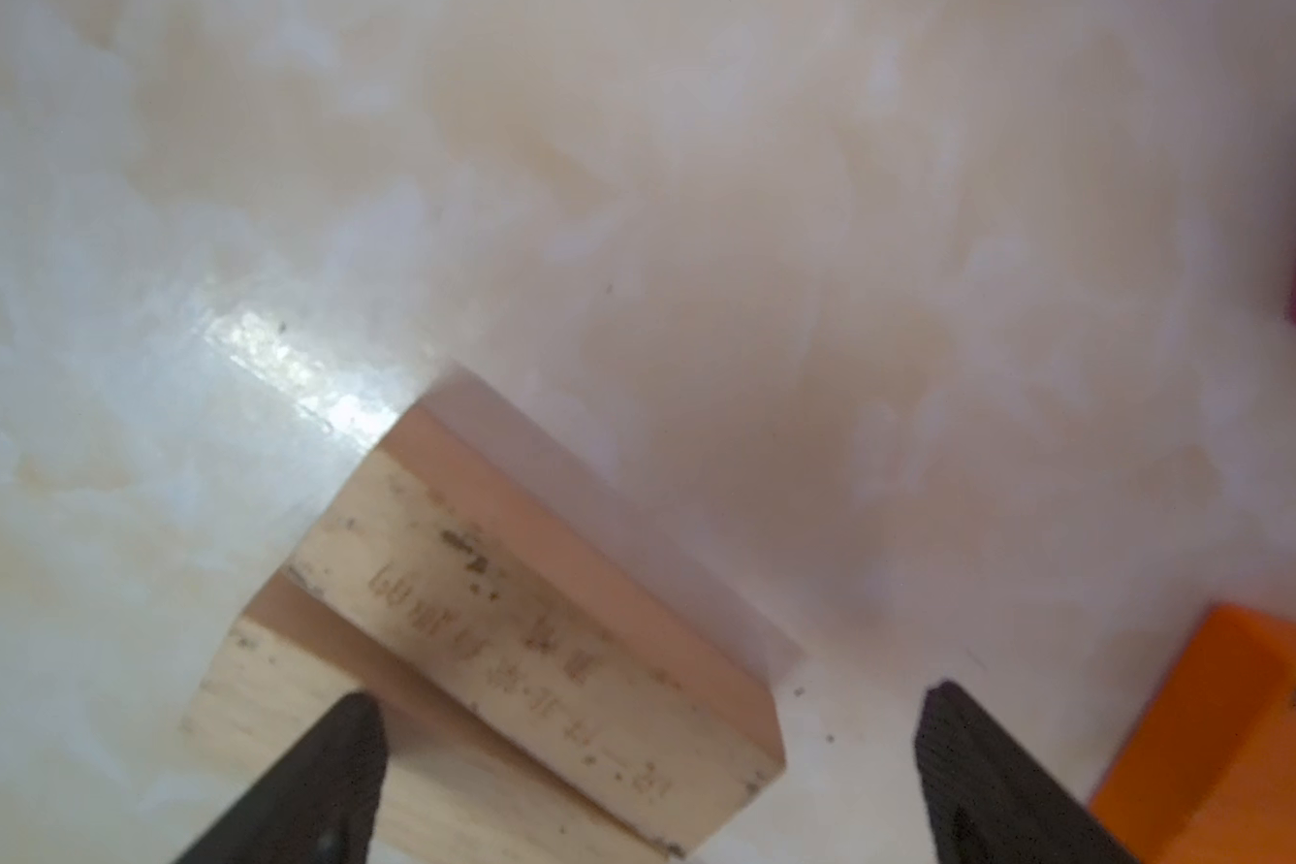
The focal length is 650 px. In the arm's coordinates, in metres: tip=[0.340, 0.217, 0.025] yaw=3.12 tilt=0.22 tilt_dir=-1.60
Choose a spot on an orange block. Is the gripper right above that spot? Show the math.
Orange block: at (1291, 737)
Going straight down, the gripper lands at: (644, 723)
Error right in the picture ≈ 0.093 m
Error up in the picture ≈ 0.000 m
Picture right, in the arm's axes = (cos(yaw), sin(yaw)) = (cos(3.12), sin(3.12)) = (-1.000, 0.022)
Picture up, in the arm's axes = (-sin(yaw), cos(yaw)) = (-0.022, -1.000)
Move = error right * picture right + error up * picture up = 0.093 * (-1.000, 0.022) + 0.000 * (-0.022, -1.000) = (-0.093, 0.002) m
New position = tip + move = (0.340, 0.217) + (-0.093, 0.002) = (0.247, 0.219) m
Distance to move = sqrt((-0.093)^2 + 0.002^2) = 0.093 m
Lined up (within 0.02 m)? 0.093 >= 0.02, so no
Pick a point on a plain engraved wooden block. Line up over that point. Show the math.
Plain engraved wooden block: at (438, 556)
Going straight down, the gripper lands at: (644, 723)
Error right in the picture ≈ -0.029 m
Error up in the picture ≈ 0.025 m
Picture right, in the arm's axes = (cos(yaw), sin(yaw)) = (cos(3.12), sin(3.12)) = (-1.000, 0.022)
Picture up, in the arm's axes = (-sin(yaw), cos(yaw)) = (-0.022, -1.000)
Move = error right * picture right + error up * picture up = -0.029 * (-1.000, 0.022) + 0.025 * (-0.022, -1.000) = (0.028, -0.026) m
New position = tip + move = (0.340, 0.217) + (0.028, -0.026) = (0.368, 0.191) m
Distance to move = sqrt(0.028^2 + (-0.026)^2) = 0.038 m
Already lined up (within 0.02 m)? 0.038 >= 0.02, so no
